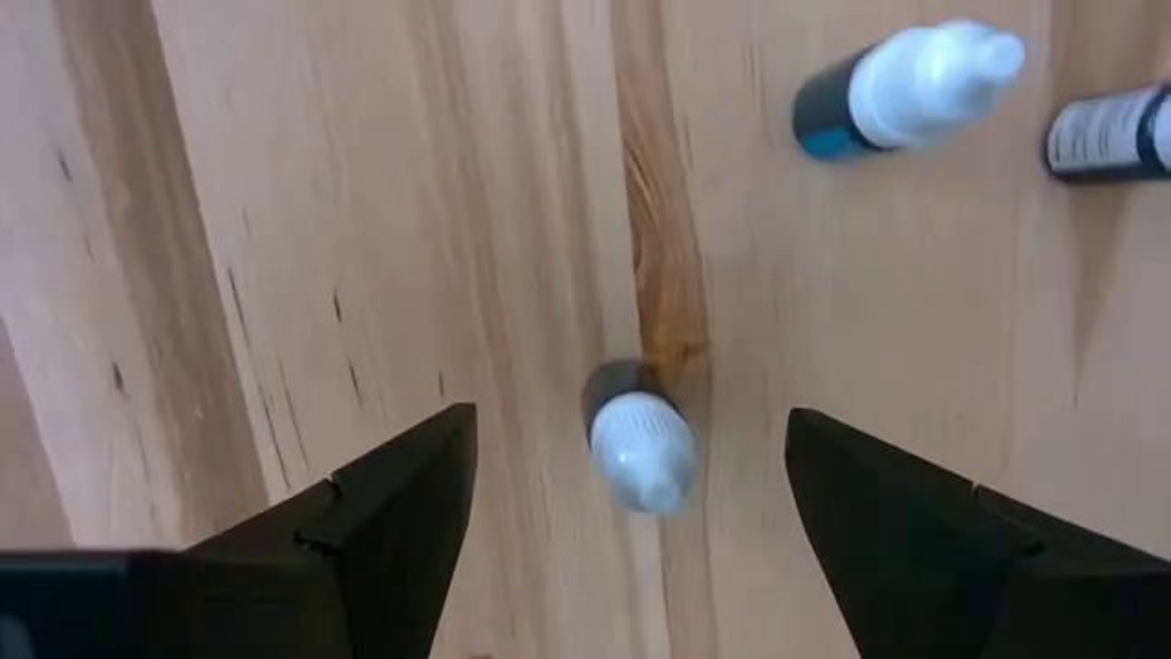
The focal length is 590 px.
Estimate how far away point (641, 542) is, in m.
0.15
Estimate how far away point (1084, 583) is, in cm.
5.2
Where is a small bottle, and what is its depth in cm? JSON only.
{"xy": [924, 83], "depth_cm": 8.8}
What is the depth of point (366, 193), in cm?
12.5
